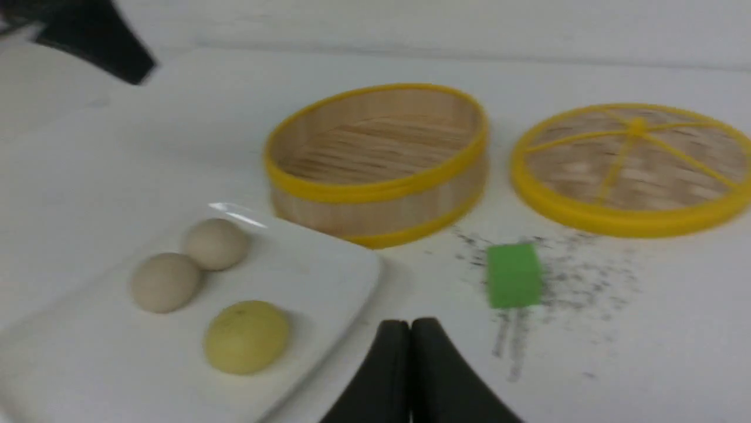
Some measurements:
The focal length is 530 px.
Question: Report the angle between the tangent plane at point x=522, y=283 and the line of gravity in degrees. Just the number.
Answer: 1

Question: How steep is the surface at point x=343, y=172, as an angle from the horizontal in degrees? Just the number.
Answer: 1

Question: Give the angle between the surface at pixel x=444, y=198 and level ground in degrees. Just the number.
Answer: 88

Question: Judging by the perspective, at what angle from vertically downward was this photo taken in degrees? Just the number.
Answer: 56

